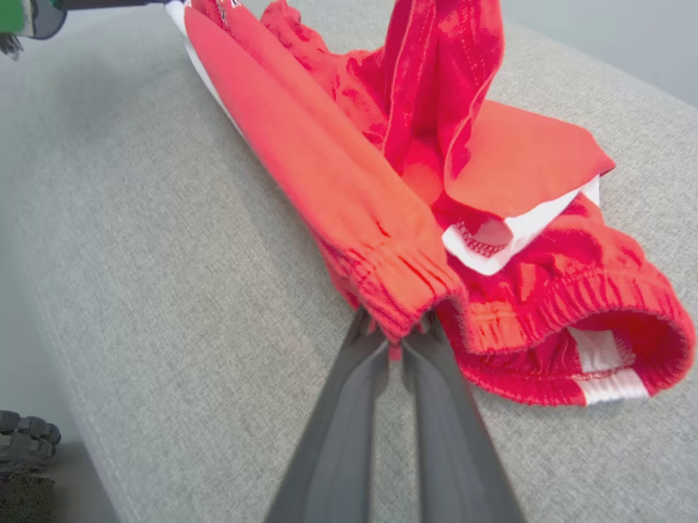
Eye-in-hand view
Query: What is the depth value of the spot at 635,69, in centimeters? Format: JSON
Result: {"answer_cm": 50.3}
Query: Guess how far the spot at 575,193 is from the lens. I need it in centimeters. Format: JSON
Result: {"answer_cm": 14.8}
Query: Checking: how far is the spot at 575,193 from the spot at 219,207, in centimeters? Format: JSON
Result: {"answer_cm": 18.8}
